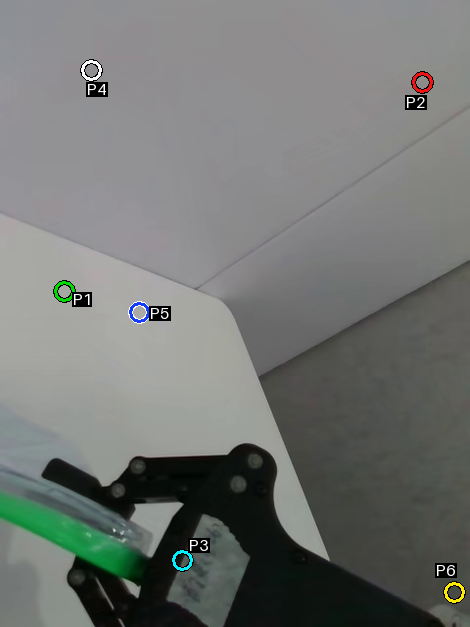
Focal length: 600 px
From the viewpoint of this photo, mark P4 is 0.433m away.
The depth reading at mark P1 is 0.530m.
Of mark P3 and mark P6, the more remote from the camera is mark P6.
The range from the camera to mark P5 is 0.613m.
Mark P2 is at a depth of 0.563m.
